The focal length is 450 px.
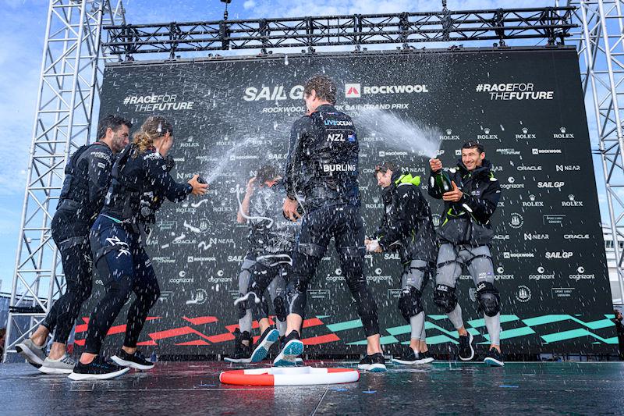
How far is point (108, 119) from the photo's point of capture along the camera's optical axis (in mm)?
4184

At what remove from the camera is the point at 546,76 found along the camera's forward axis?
8656 mm

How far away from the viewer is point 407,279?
17.2 feet

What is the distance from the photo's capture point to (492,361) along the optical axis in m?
4.07

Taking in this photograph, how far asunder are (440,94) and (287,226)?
15.0 ft

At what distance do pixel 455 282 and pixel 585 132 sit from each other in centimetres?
546

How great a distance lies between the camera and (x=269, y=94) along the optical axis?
893 cm

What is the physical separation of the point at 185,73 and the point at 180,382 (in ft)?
25.6

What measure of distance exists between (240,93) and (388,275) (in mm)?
4538

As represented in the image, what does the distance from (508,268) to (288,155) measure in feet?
18.9

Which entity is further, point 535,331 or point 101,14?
point 101,14

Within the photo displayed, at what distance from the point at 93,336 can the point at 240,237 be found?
16.9ft

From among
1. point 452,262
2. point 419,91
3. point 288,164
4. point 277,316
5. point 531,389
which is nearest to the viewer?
point 531,389

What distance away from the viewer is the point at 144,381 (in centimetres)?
274

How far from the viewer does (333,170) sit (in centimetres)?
338

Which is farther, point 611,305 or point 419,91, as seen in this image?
point 419,91

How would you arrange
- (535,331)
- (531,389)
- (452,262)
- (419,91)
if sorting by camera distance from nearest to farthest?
1. (531,389)
2. (452,262)
3. (535,331)
4. (419,91)

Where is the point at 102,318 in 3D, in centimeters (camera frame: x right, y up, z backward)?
(-141, -74, -305)

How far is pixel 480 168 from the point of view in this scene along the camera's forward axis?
186 inches

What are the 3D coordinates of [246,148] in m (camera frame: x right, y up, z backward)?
(-1.25, 1.13, -8.61)

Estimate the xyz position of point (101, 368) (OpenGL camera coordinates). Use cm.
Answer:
(-137, -105, -295)

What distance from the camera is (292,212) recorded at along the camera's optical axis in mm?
3523

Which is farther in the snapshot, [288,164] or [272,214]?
[272,214]
